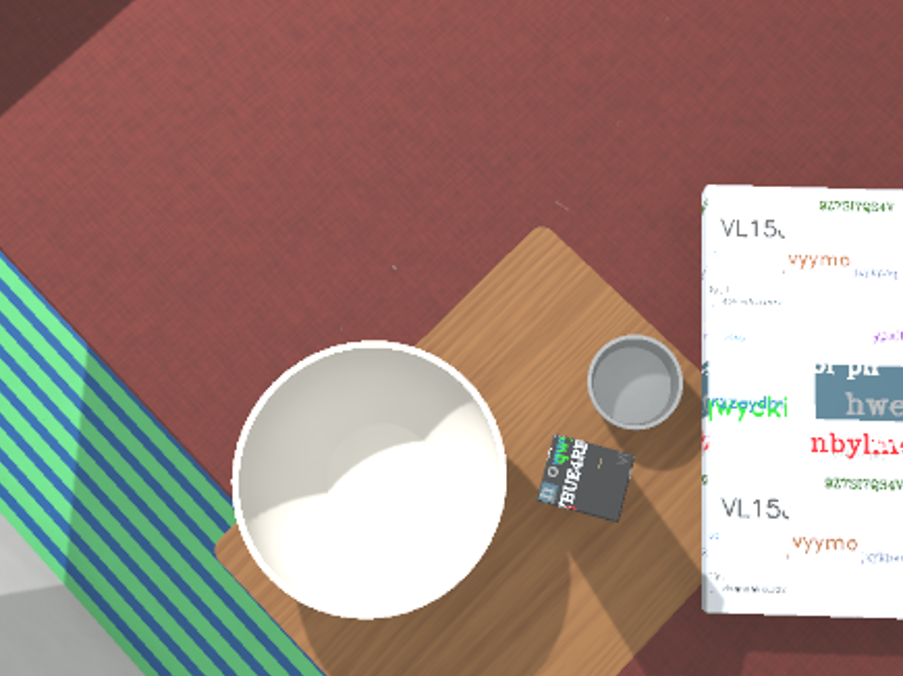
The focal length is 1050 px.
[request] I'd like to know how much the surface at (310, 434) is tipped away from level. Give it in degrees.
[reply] 40°
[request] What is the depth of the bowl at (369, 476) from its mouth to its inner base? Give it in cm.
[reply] 4.8 cm
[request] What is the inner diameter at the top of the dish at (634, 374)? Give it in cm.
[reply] 5.1 cm
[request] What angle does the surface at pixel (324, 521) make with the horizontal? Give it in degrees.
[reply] 36°
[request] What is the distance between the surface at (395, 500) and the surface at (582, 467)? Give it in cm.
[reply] 13.5 cm
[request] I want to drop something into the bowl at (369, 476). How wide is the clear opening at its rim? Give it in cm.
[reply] 14.2 cm
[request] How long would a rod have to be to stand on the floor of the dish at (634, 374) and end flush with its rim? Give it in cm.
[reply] 1.9 cm
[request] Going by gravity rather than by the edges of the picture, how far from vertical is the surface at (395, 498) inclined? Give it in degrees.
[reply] 90°
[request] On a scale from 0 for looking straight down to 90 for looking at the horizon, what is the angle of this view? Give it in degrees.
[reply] 10°
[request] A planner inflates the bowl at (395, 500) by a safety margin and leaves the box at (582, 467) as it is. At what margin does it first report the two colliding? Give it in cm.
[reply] 1.7 cm
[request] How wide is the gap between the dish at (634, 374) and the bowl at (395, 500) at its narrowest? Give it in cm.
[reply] 6.1 cm
